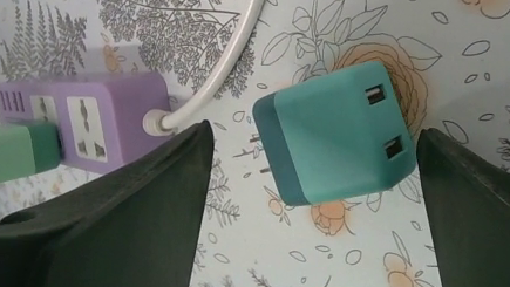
Q: A bar sliding in from the right side of the image would reach which one last, the purple socket strip @ column 83, row 115 or the teal plug @ column 335, row 138?
A: the purple socket strip
Q: Would turning the camera right swing it away from or toward the purple socket strip @ column 83, row 115?
A: away from
